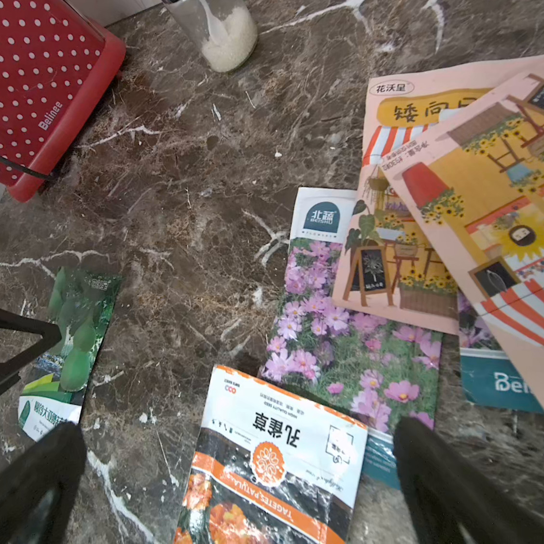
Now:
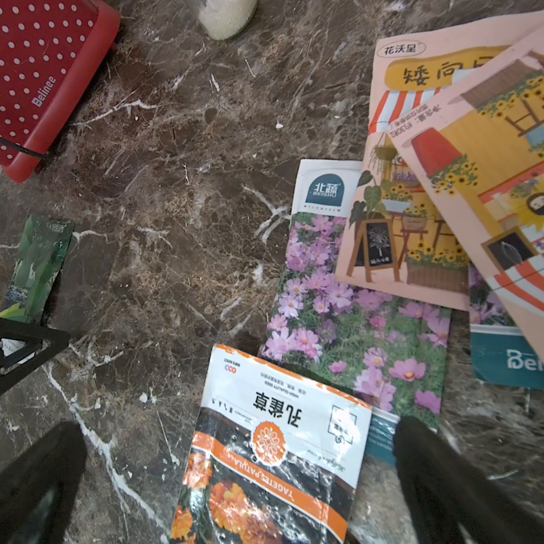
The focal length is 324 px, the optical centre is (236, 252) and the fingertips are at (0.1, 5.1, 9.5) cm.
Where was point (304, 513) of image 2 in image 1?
[302, 533]
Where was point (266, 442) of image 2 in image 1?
[265, 463]
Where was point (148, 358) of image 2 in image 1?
[149, 378]
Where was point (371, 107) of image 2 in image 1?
[364, 140]
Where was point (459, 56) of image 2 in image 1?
[445, 97]
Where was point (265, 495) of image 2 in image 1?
[264, 516]
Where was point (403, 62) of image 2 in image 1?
[394, 99]
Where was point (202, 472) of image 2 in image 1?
[202, 493]
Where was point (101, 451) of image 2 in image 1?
[99, 472]
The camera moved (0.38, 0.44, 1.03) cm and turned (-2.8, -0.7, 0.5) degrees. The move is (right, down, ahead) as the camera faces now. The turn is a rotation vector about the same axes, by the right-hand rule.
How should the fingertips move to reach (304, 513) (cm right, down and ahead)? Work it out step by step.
Match in image 1: (302, 533)
Lens distortion: small
Corrected for the turn = (302, 533) rotated by (2.8, 0.7, -0.5) degrees = (306, 506)
Parallax in y = 506 - 513 = -7 px, too small to triangulate
Depth by eye ≈ 19.0 cm
Right of the camera ≈ 3.9 cm
Down from the camera ≈ 14.3 cm
Offset = (right, down, depth) - fingertips = (3.9, 14.3, 19.0) - (0.1, 5.1, 9.5) = (3.8, 9.2, 9.5) cm
Between the fingers? no
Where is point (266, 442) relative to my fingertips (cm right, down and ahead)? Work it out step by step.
Match in image 1: (265, 463)
Lens distortion: small
Corrected for the turn = (265, 463) rotated by (2.8, 0.7, -0.5) degrees = (270, 441)
Parallax in x = 270 - 266 = 4 px, too small to triangulate
Depth by eye ≈ 20.8 cm
Right of the camera ≈ 1.9 cm
Down from the camera ≈ 11.4 cm
Offset = (right, down, depth) - fingertips = (1.9, 11.4, 20.8) - (0.1, 5.1, 9.5) = (1.8, 6.3, 11.3) cm
Between the fingers? no
